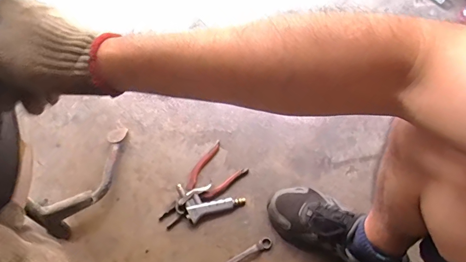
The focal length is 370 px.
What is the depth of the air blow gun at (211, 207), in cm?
72.6
